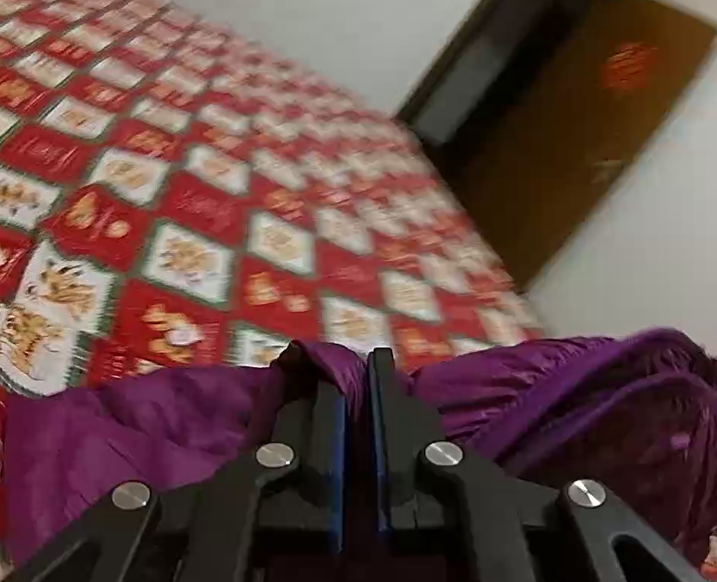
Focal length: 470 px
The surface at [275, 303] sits 0.437 metres from the camera.
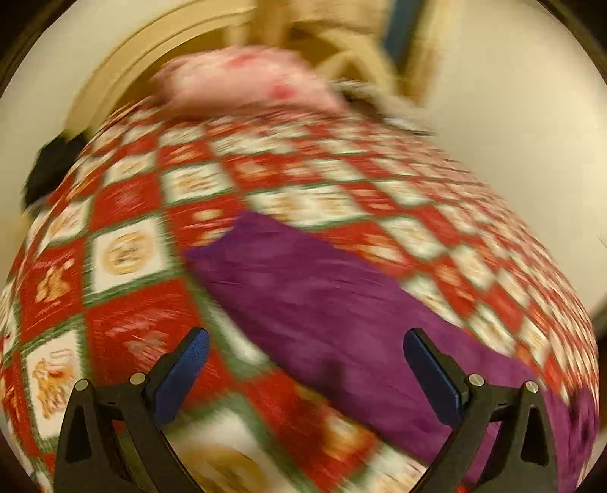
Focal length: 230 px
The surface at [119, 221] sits 0.181 metres from the camera.
